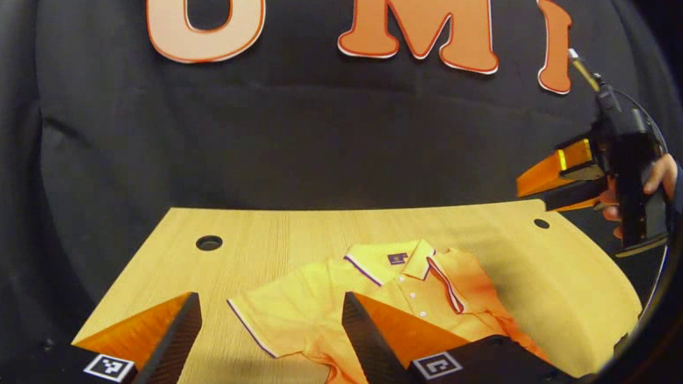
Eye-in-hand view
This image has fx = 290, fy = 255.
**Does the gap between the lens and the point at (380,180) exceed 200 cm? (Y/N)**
N

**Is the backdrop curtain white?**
No, it's black.

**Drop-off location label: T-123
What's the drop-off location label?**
T-123

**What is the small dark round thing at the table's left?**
It is a round hole in the tabletop, like one for cables.

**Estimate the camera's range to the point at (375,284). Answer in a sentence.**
In this image, the depth of the point at (375,284) is roughly 46.5 cm.

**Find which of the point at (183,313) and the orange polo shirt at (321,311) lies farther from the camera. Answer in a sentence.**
Of the point at (183,313) and the orange polo shirt at (321,311), the more distant from the viewpoint is the orange polo shirt at (321,311).

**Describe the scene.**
A yellow-orange collared shirt lies on a light wooden table in front of a black cloth backdrop with large orange letters on it. Gripper jaws with orange parts reach in from the bottom edge. At the right, a hand holds another dark gripper with orange jaws.

